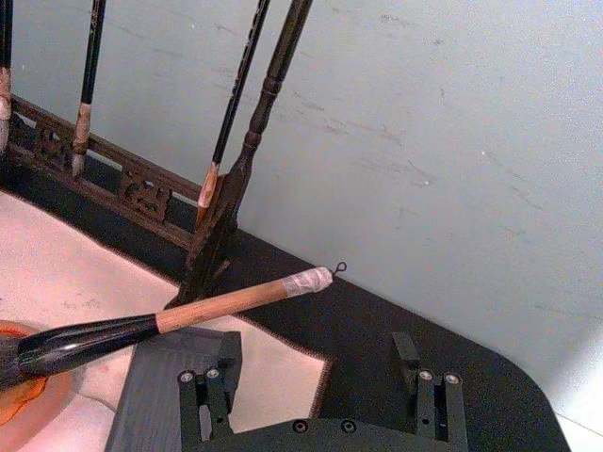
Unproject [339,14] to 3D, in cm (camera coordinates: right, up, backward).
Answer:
(4.1, 21.6, -37.6)

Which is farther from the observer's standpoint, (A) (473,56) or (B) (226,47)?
(B) (226,47)

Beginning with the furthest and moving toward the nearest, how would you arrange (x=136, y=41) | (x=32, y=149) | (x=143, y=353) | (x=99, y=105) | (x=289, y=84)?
(x=99, y=105) → (x=136, y=41) → (x=289, y=84) → (x=32, y=149) → (x=143, y=353)

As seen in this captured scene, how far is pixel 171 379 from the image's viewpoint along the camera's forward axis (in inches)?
8.59

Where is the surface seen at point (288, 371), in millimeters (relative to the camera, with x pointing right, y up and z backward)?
(-9, -121, -308)

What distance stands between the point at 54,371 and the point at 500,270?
1.402 feet

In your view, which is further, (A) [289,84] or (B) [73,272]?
(A) [289,84]

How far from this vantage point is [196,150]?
1.551ft

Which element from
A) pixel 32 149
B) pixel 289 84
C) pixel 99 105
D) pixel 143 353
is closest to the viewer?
pixel 143 353

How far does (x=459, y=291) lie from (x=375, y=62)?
0.917ft

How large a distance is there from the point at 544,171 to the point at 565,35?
0.125 m

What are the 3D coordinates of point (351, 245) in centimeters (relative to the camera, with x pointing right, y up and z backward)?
(6.5, -2.3, -45.9)

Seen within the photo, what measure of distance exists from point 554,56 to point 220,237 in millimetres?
346

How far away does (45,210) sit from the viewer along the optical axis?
36.8 cm

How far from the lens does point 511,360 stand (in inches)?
17.96

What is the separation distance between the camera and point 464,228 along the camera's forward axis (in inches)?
16.41

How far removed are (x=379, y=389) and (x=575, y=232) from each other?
0.266 metres

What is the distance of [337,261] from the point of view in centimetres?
47.1

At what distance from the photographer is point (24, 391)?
0.202 metres

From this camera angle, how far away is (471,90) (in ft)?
1.206

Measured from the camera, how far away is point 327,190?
1.457ft

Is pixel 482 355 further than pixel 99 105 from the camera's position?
No

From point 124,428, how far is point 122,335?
0.160ft
